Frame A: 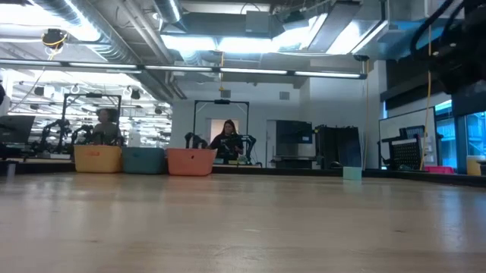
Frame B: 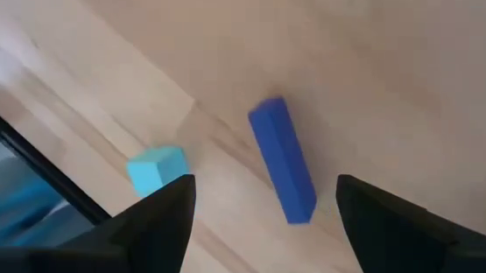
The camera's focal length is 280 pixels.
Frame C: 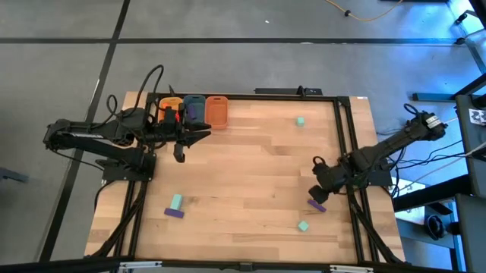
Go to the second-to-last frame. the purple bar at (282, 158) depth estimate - 15.5 centimetres
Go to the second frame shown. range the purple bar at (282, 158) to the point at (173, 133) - 9.9 centimetres
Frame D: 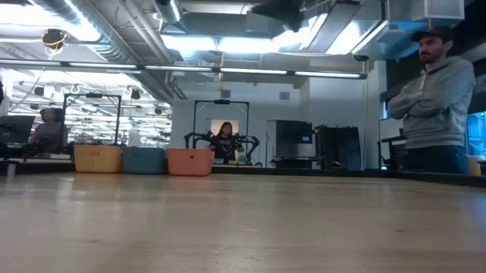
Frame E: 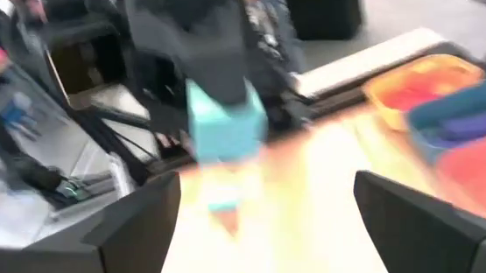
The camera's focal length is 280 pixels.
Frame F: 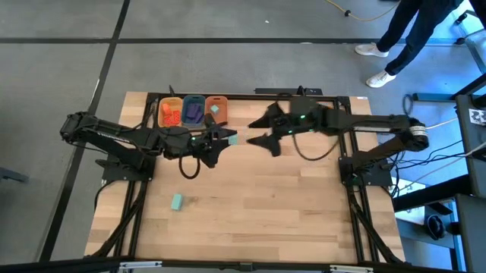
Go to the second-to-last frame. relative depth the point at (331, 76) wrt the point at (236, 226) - 18.3 centimetres
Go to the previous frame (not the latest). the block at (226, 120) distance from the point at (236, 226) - 39.3 centimetres
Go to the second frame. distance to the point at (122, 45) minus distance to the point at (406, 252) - 14.0 centimetres
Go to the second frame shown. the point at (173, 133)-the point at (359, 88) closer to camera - the point at (359, 88)
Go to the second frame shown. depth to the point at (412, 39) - 13.3 centimetres
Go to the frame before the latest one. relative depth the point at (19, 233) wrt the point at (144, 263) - 217.4 centimetres
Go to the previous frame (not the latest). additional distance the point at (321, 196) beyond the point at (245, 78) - 32.8 centimetres
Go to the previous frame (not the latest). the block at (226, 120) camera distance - 12.7 centimetres
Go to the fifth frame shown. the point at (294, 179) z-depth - 50.7 centimetres
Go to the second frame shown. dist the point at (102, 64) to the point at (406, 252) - 23.4 centimetres
